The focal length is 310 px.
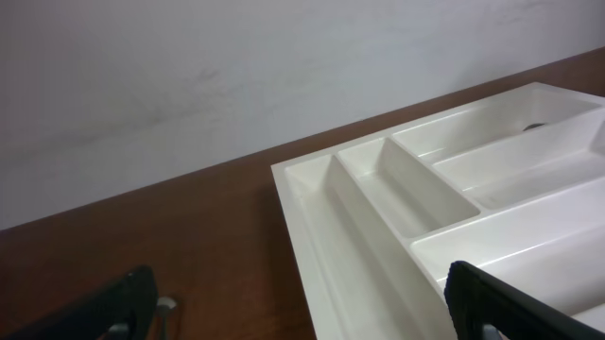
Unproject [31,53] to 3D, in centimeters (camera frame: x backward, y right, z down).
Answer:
(-47.3, -42.4, -18.3)

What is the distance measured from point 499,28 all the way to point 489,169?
0.41 meters

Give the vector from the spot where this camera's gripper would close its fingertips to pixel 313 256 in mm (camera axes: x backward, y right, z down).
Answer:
(-174, 9, 41)

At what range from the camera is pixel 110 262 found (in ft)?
1.38

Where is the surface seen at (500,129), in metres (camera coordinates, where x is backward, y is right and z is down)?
(-0.469, 0.303, -0.063)

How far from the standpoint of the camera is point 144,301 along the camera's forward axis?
88 mm

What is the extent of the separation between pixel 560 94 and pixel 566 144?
89 mm

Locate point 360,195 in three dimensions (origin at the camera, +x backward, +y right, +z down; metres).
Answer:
(-0.347, 0.064, 0.027)

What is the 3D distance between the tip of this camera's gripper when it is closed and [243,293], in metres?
0.25

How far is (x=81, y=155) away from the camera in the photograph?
0.55 m

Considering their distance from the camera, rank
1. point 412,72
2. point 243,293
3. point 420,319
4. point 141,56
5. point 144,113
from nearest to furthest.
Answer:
1. point 420,319
2. point 243,293
3. point 141,56
4. point 144,113
5. point 412,72

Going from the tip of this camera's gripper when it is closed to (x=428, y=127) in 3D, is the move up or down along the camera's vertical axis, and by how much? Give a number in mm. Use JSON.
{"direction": "up", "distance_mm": 97}

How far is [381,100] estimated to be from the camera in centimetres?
62.8

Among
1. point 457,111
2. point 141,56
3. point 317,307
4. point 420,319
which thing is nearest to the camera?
point 317,307

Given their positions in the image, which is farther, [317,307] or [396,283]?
[396,283]

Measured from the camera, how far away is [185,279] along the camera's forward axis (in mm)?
357

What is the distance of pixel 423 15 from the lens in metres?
0.57

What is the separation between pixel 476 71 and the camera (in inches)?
25.45

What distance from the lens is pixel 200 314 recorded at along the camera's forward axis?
30.9 centimetres

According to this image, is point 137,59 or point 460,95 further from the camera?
point 460,95

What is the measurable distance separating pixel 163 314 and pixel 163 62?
0.40 meters

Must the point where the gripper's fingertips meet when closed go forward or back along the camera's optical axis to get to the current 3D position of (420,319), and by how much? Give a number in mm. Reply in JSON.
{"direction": "forward", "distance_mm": 149}

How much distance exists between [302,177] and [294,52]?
0.25 metres

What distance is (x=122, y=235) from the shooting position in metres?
0.47

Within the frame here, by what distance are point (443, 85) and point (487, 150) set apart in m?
0.33

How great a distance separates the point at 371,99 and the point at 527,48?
360mm

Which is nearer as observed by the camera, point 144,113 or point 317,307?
point 317,307
